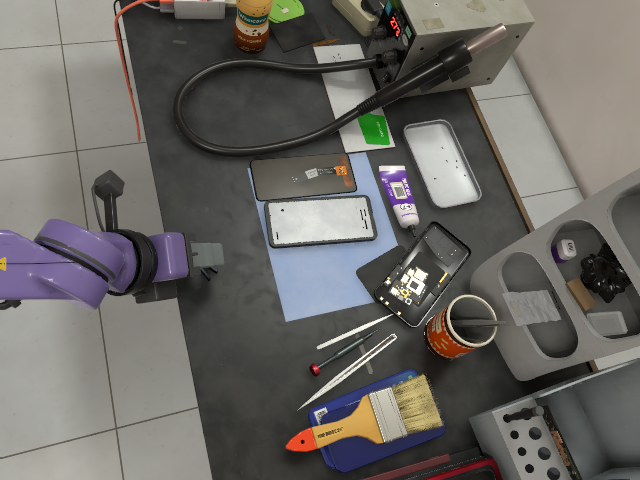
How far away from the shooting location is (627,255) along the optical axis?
64.2 cm

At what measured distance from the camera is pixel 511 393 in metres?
0.78

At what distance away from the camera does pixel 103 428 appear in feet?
4.41

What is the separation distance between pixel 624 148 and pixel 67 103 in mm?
1686

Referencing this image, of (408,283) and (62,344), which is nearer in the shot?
(408,283)

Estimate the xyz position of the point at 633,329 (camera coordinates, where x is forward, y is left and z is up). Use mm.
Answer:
(714, -398, -114)

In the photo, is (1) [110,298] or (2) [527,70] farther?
(2) [527,70]

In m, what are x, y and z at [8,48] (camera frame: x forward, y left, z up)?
(1.722, 0.955, 0.587)

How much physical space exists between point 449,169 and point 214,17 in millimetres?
467

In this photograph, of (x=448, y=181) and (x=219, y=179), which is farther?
(x=448, y=181)

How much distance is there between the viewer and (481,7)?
0.85m

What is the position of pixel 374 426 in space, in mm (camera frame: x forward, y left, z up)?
(700, -68, -232)

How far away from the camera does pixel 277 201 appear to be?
822mm

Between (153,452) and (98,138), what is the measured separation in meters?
0.90

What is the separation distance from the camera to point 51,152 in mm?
1608

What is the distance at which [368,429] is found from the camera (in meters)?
0.70

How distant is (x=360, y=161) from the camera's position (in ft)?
2.91

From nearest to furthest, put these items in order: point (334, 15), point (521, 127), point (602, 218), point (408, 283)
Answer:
1. point (602, 218)
2. point (408, 283)
3. point (334, 15)
4. point (521, 127)

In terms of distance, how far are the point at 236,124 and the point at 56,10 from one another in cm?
131.1

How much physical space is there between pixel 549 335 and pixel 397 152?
36.2 centimetres

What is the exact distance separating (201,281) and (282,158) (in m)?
0.23

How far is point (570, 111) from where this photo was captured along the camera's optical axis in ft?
6.20

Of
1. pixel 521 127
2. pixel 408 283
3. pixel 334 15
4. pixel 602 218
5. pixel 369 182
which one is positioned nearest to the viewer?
pixel 602 218
